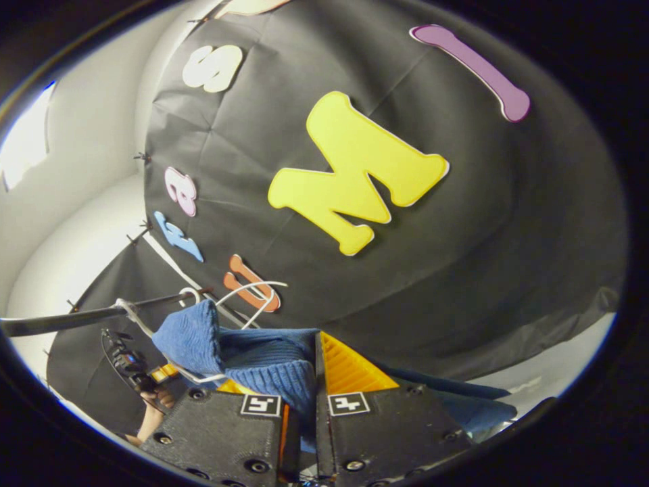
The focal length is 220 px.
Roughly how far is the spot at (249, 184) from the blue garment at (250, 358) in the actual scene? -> Somewhere around 53.0cm.
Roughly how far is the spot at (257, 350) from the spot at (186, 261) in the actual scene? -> Somewhere around 111.7cm.
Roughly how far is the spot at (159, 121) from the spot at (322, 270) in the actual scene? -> Somewhere around 89.7cm.
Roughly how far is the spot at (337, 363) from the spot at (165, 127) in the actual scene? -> Somewhere around 93.5cm.
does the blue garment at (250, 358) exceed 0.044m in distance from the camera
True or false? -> true
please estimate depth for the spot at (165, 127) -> Somewhere near 53.2cm.
